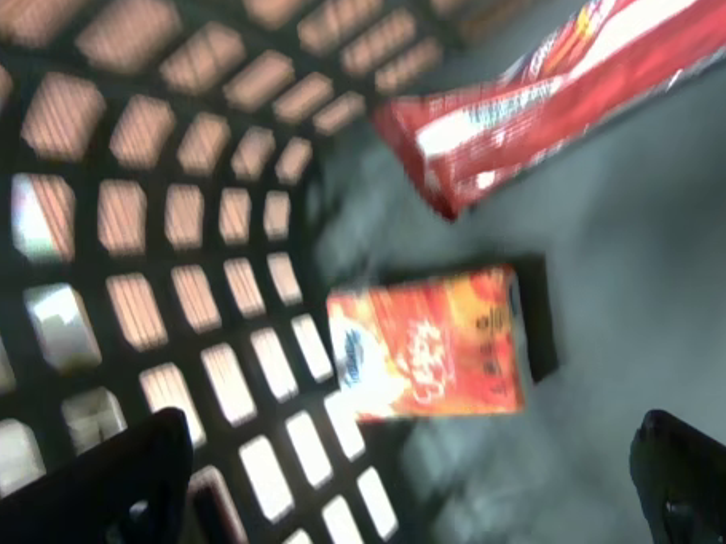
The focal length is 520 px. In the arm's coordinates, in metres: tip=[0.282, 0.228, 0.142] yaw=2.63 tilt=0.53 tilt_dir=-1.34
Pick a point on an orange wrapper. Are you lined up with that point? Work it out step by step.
Orange wrapper: at (426, 335)
Where the gripper would land: (505, 337)
Gap right in the image: about -0.028 m
Gap up in the image: about -0.001 m
Image right, in the arm's axes = (cos(yaw), sin(yaw)) = (cos(2.63), sin(2.63)) = (-0.872, 0.490)
Image up, in the arm's axes = (-sin(yaw), cos(yaw)) = (-0.490, -0.872)
Move = gap right * image right + gap up * image up = -0.028 * (-0.872, 0.490) + (-0.001) * (-0.490, -0.872) = (0.025, -0.013) m
New position = tip + move = (0.282, 0.228) + (0.025, -0.013) = (0.307, 0.215) m
Distance to move = sqrt(0.025^2 + (-0.013)^2) = 0.028 m
Lined up (within 0.02 m)? 0.028 >= 0.02, so no
